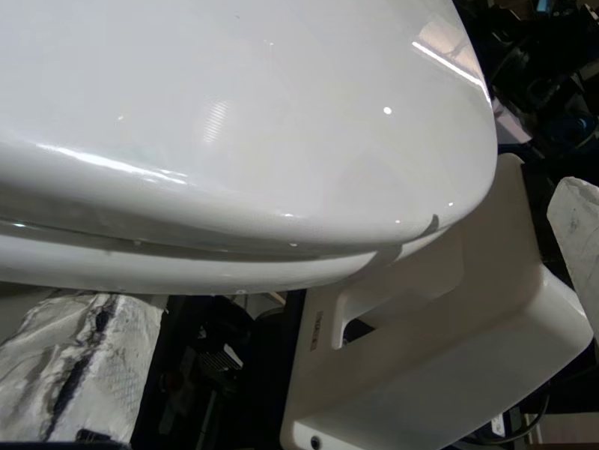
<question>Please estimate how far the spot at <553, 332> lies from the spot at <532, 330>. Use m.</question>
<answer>Around 0.012 m</answer>
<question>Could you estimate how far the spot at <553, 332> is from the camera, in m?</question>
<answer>Around 0.271 m</answer>
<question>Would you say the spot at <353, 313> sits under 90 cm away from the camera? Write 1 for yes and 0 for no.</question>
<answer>1</answer>
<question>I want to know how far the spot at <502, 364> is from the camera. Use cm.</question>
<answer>Around 29.9 cm</answer>
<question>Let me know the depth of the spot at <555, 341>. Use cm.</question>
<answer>Around 27.5 cm</answer>
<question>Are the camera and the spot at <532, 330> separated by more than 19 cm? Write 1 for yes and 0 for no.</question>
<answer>1</answer>
